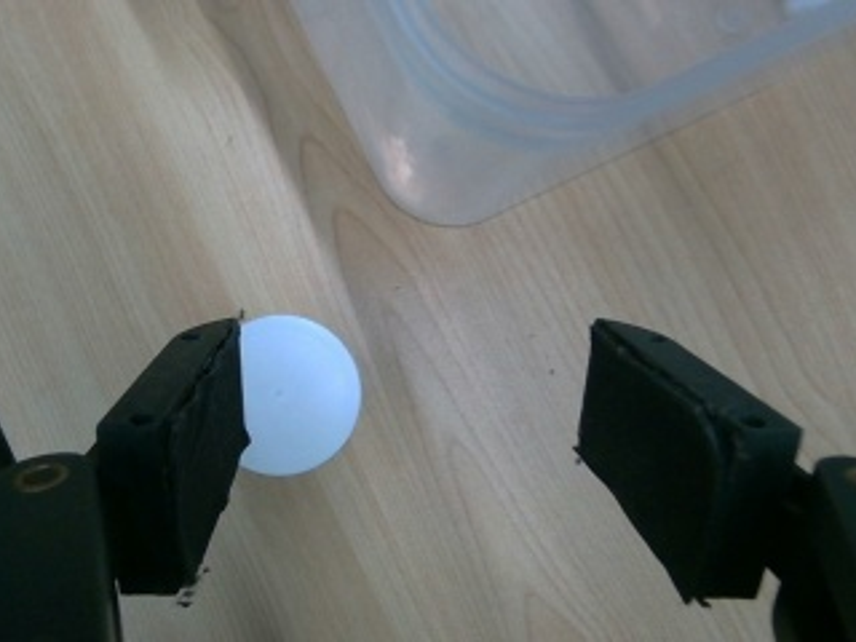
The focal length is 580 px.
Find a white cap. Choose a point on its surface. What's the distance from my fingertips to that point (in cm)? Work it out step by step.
Where the fingertips would meet: pixel (408, 354), depth ≈ 11.2 cm
White cap: pixel (298, 367), depth ≈ 14.5 cm
Forward = object depth - fingertip depth = 14.5 - 11.2 = 3.3 cm
Right of the fingertips ≈ -2.5 cm
Down from the fingertips ≈ 0.5 cm
Distance = sqrt(forward^2 + right^2 + down^2) = sqrt(3.3^2 + (-2.5)^2 + 0.5^2) = 4.2 cm
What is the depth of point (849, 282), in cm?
21.3
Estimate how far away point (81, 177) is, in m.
0.199
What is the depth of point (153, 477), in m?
0.070
